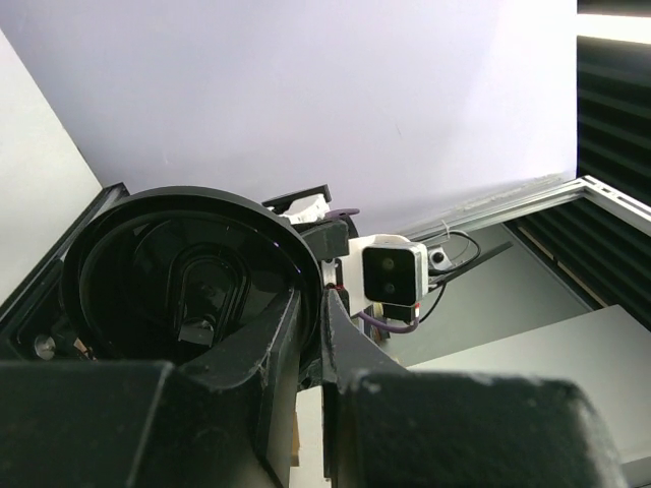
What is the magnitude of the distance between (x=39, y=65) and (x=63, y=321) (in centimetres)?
43.3

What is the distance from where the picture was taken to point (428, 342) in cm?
320.1

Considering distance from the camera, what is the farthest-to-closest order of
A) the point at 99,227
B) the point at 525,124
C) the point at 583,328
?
the point at 583,328 > the point at 525,124 > the point at 99,227

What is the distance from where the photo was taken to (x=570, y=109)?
776 millimetres

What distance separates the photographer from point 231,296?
0.527 ft

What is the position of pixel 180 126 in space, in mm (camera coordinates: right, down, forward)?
(-256, -218, 713)

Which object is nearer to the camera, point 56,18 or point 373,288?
point 373,288

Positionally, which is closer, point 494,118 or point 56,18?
point 56,18

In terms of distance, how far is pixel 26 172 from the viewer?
20.58 inches

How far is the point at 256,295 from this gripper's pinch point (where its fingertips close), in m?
0.024

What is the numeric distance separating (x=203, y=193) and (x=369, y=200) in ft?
2.334

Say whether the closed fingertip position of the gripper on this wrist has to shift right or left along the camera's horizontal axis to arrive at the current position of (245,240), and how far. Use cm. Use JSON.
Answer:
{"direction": "left", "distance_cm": 2.4}

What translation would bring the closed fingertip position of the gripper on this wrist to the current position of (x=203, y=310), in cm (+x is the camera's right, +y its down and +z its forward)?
(-4.4, 0.8, 1.4)

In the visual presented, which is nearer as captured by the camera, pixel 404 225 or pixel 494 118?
pixel 494 118

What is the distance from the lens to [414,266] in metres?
0.275

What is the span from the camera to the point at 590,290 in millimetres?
3030

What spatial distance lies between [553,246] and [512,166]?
291.0 centimetres

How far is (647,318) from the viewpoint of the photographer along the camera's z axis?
2698 mm

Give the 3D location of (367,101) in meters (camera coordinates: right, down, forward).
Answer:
(0.080, -0.267, 0.724)

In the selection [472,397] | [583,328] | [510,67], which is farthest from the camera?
[583,328]

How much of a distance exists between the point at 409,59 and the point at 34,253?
0.644 meters

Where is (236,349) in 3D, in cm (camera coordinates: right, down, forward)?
(-1.9, 2.2, 8.5)

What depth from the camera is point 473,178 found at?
829mm

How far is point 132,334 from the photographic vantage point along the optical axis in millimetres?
162

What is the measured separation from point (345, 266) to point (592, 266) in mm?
3405

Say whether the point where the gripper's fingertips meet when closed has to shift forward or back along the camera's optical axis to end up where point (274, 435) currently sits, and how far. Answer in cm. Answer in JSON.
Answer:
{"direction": "back", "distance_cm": 6.8}

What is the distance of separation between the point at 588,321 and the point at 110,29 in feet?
10.533
